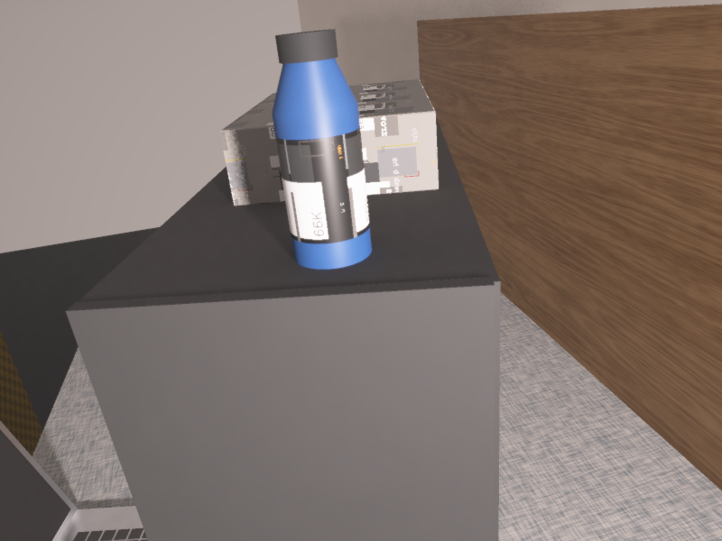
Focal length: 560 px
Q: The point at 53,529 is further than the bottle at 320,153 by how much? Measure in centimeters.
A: 47.4 cm
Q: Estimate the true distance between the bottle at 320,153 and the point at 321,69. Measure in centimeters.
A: 4.0 cm
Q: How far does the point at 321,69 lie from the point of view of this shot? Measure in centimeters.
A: 27.3 cm
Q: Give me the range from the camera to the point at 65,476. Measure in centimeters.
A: 88.5 cm
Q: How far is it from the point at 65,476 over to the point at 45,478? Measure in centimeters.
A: 12.2 cm
